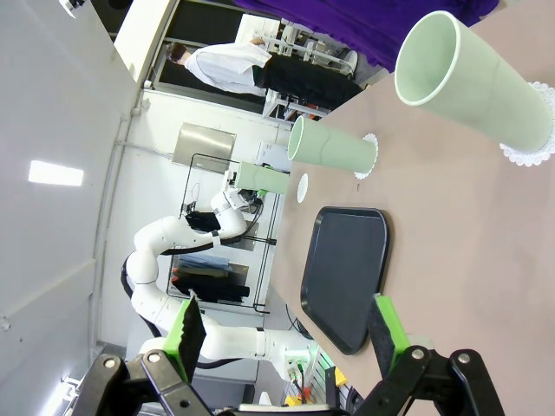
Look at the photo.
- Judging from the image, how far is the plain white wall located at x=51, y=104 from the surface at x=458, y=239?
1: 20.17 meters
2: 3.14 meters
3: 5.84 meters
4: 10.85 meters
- 2: 3.14 meters
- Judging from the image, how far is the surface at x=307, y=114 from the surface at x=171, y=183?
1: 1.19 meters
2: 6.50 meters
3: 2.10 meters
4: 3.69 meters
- 3: 2.10 meters
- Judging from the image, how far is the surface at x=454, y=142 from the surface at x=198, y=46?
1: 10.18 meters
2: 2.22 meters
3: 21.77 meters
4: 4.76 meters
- 4: 4.76 meters
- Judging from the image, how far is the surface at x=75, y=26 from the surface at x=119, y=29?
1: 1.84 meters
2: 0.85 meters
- 1: 1.84 meters
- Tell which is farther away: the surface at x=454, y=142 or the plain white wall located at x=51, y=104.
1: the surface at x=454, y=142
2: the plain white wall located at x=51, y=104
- 2: the plain white wall located at x=51, y=104
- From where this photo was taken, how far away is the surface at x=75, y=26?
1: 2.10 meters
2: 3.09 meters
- 1: 2.10 meters
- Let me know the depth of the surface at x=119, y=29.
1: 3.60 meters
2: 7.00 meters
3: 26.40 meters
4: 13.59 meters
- 1: 3.60 meters
